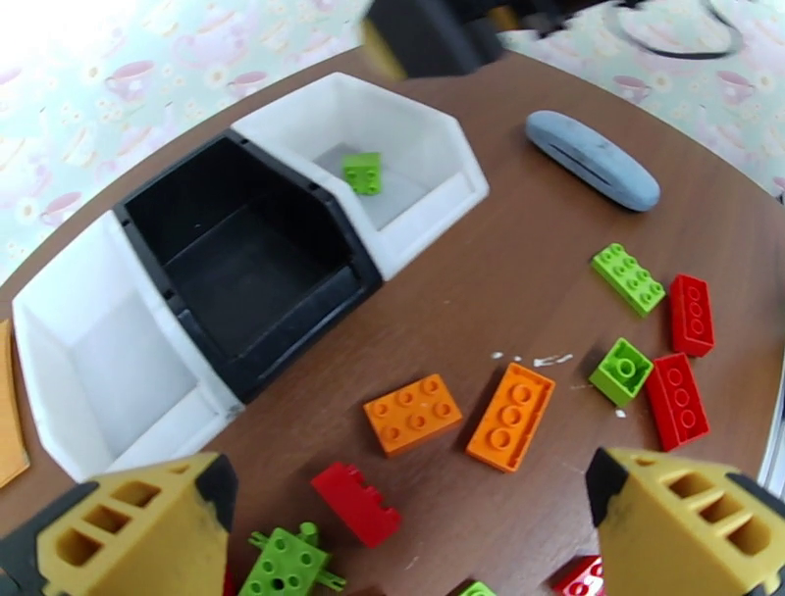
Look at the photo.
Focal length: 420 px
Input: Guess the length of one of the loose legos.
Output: About 4.9 cm
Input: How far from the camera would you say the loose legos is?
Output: About 22.8 cm
